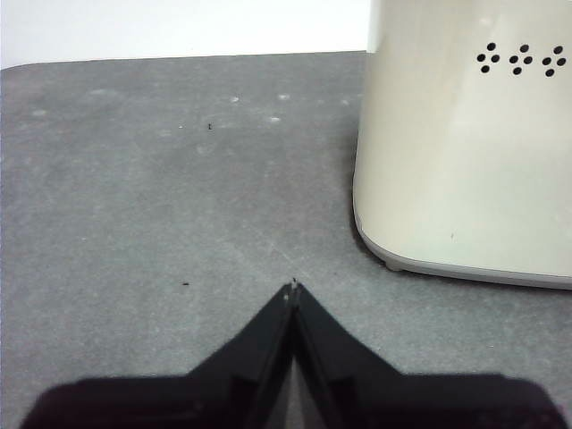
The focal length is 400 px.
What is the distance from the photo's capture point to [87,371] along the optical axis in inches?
8.76

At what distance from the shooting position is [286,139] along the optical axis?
1.436 ft

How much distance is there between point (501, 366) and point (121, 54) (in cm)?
69.4

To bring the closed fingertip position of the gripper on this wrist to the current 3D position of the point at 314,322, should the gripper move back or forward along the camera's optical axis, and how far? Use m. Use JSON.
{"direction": "back", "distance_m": 0.032}

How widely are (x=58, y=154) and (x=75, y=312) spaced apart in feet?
0.752

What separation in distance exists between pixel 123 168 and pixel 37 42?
0.425 m

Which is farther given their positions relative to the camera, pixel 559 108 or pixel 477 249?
pixel 477 249

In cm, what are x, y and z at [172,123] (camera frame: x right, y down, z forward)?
(-13.9, -10.6, 47.2)

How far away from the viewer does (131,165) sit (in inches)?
15.62

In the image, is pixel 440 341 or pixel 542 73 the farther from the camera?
pixel 440 341

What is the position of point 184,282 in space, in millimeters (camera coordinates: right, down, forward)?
(-73, 46, 273)

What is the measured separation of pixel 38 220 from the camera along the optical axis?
12.98 inches

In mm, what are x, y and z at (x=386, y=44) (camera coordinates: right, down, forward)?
(46, -84, 201)

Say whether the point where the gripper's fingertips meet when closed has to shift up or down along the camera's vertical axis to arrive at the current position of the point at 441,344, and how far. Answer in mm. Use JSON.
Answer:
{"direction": "down", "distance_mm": 47}

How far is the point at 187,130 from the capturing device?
1.497 ft

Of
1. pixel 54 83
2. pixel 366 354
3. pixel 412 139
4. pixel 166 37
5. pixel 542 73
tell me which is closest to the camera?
pixel 366 354

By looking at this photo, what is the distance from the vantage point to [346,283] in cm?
27.0

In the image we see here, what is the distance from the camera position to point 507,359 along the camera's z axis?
0.733ft

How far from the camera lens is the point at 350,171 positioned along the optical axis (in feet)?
1.263

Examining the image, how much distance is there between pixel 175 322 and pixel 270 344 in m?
0.175

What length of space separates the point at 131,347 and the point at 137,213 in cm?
13.2

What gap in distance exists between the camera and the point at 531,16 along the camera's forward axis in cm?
16.3

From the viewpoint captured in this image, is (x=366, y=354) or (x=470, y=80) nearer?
(x=366, y=354)

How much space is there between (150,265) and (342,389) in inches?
9.81

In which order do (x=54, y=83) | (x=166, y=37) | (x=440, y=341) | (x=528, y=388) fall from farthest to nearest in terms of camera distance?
(x=166, y=37) > (x=54, y=83) > (x=440, y=341) > (x=528, y=388)

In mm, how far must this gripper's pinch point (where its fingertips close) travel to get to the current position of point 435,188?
123

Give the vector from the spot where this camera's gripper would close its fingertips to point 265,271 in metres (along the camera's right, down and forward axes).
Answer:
(-0.019, 0.012, 0.148)
